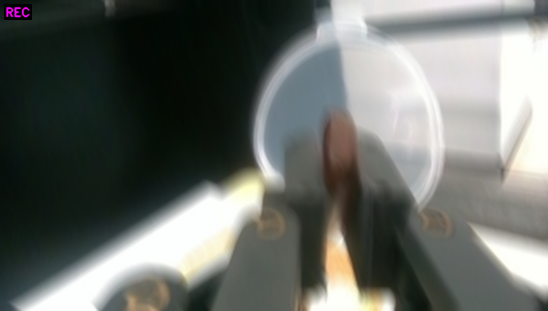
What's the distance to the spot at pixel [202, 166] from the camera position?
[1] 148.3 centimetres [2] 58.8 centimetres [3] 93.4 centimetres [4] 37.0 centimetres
[1] 148.3 centimetres

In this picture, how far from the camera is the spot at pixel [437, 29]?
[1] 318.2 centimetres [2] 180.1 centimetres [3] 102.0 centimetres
[3] 102.0 centimetres

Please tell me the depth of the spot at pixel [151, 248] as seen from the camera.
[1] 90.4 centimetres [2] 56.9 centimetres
[2] 56.9 centimetres

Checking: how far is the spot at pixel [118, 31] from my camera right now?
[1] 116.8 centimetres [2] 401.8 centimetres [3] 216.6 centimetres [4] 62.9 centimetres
[1] 116.8 centimetres

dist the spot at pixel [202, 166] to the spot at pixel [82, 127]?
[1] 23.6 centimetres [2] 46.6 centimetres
[2] 46.6 centimetres

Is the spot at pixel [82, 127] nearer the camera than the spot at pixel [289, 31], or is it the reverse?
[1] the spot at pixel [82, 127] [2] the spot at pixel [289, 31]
[1] the spot at pixel [82, 127]

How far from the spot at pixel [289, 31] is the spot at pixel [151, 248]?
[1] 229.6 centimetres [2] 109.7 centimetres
[2] 109.7 centimetres

